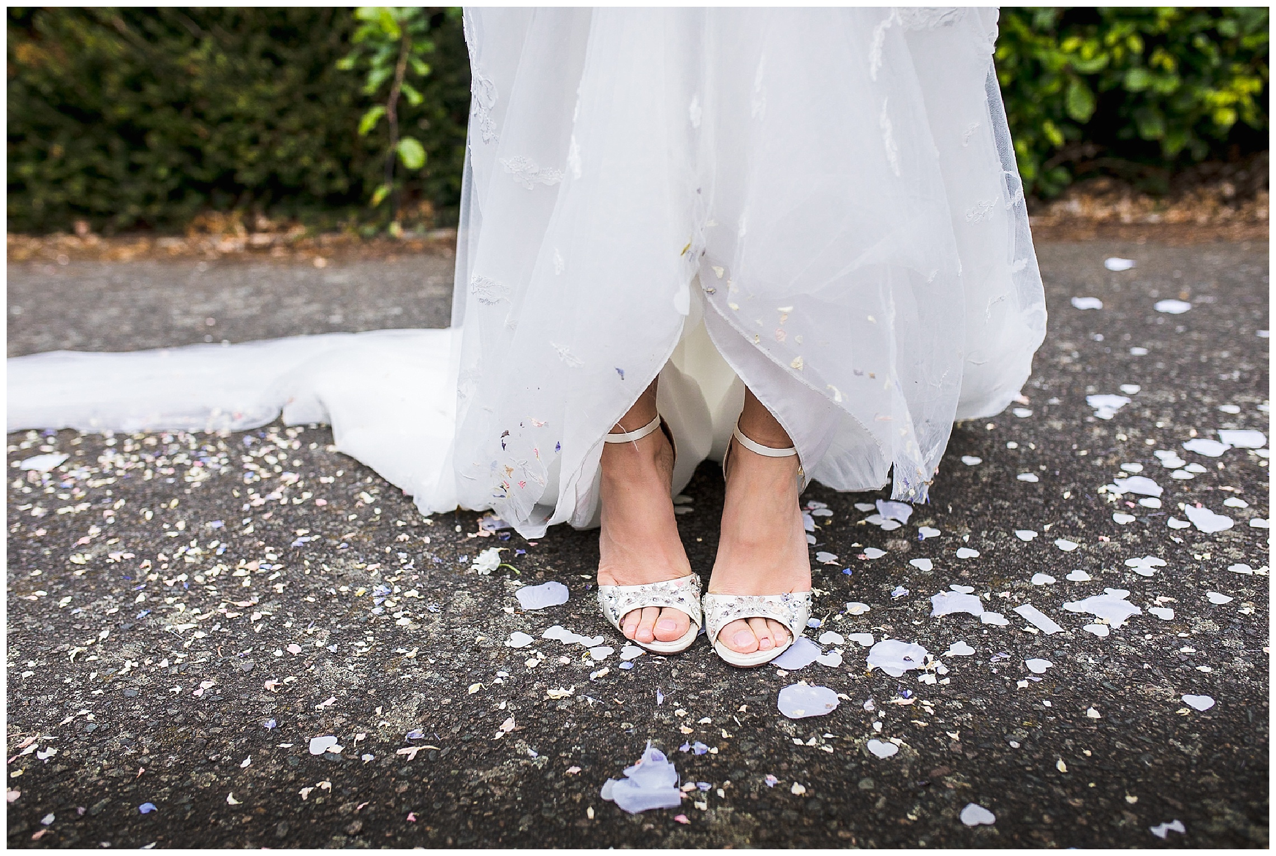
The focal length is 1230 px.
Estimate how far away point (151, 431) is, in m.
1.469
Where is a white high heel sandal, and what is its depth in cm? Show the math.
Position in the image: (755, 603)
Opposite edges: (753, 665), (758, 443)
Size in pixels = sqrt((758 - 753)^2 + (665 - 443)^2) = 222 px
Real size ≈ 18.5 cm
Distance = focal length * real size / size in pixels = 1230 * 18.5 / 222 = 102.5 cm
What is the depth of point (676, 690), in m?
0.967
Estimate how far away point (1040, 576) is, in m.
1.088
